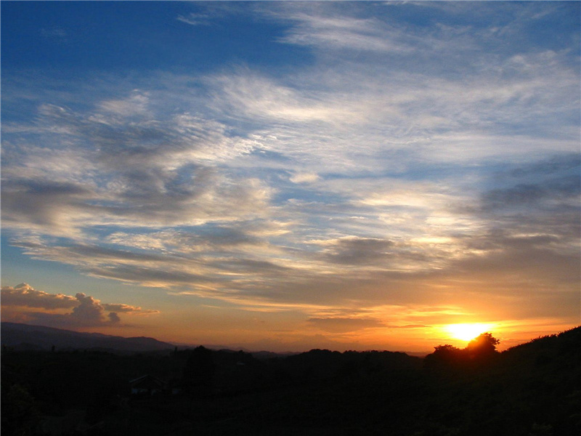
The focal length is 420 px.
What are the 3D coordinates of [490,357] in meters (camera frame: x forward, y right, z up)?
(40.06, 18.87, -13.11)

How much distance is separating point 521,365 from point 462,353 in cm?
1328

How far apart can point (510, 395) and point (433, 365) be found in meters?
21.1

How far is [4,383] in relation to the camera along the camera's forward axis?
10594 millimetres

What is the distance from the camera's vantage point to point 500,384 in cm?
3005

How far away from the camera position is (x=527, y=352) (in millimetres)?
35875

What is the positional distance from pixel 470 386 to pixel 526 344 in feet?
33.7

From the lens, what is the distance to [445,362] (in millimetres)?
46125

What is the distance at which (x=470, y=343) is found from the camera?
44031 mm

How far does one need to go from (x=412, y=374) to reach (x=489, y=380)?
14630mm

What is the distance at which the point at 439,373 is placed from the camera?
141 feet

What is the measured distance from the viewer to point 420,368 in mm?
49438

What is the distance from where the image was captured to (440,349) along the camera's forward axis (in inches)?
1925

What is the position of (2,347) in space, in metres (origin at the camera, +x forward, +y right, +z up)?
(10.84, -7.34, -3.31)

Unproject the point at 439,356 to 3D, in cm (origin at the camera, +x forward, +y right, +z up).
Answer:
(4812, 1691, -1567)

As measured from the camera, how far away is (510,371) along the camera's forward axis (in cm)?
3206
